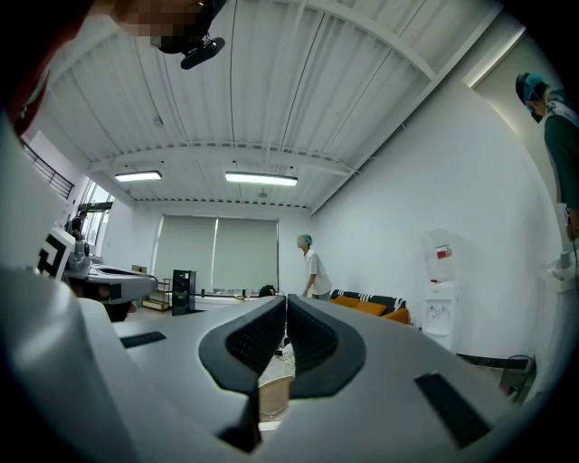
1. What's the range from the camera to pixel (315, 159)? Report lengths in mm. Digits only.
2021
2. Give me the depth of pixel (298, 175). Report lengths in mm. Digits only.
2511
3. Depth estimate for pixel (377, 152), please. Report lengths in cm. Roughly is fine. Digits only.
168
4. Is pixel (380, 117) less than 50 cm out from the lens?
Nope.
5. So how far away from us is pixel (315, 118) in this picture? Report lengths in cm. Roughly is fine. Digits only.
140
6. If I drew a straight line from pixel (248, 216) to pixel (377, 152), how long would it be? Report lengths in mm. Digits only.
3104
